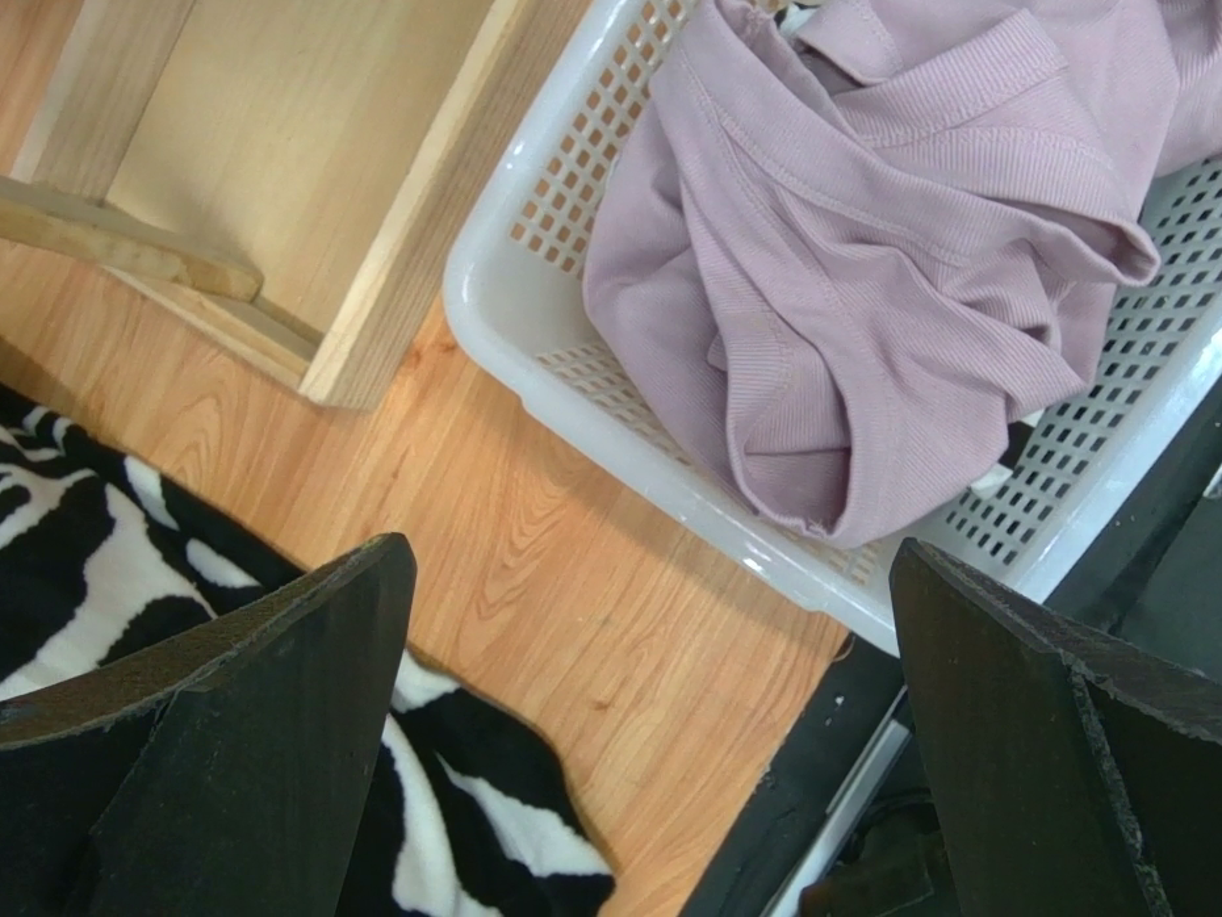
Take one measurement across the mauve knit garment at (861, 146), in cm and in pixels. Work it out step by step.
Real size ≈ 18.5 cm
Edge pixels: (681, 33), (1110, 302)
Apparent size = sqrt((1110 - 681)^2 + (302 - 33)^2) = 506 px
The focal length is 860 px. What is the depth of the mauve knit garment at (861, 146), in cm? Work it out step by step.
Distance from the camera = focal length * real size / apparent size = 860 * 18.5 / 506 = 31.4 cm
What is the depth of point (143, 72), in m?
0.491
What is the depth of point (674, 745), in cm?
43.7
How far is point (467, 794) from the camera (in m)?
0.450
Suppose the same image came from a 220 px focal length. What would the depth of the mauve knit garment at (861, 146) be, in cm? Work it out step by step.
Distance from the camera = focal length * real size / apparent size = 220 * 18.5 / 506 = 8.0 cm
